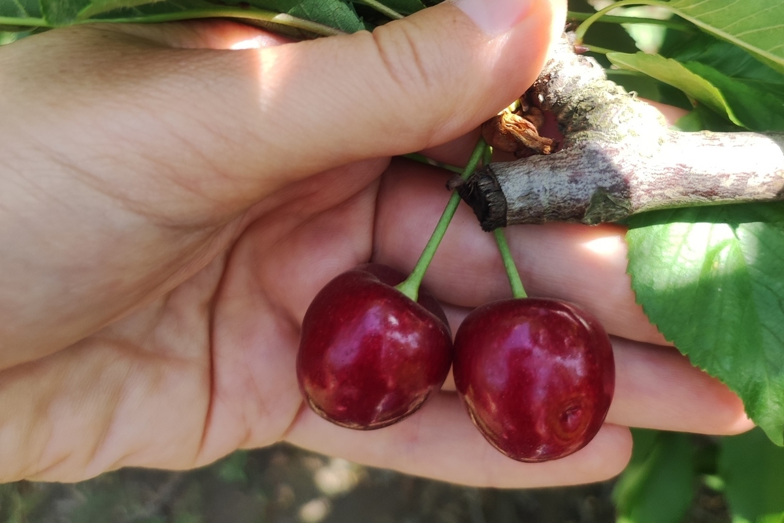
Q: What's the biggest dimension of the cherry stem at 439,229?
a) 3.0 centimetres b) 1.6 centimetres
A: a
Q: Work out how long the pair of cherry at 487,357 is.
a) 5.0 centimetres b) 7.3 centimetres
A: a
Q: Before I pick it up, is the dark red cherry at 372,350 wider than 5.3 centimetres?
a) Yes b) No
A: b
